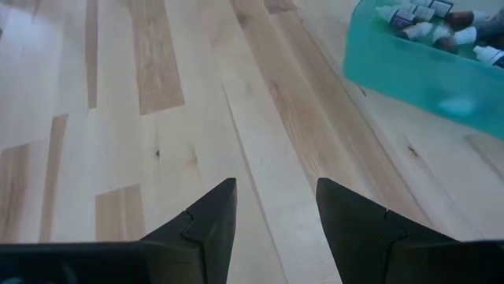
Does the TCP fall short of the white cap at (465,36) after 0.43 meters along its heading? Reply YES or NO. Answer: NO
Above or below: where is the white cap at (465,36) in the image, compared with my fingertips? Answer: above
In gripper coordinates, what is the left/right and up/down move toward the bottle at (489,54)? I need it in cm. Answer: right: 23.9; up: 4.9
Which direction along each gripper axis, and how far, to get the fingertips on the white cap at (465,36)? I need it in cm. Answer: right: 22.3; up: 6.7; forward: 20.7
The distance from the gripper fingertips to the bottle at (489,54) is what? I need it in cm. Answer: 30.8
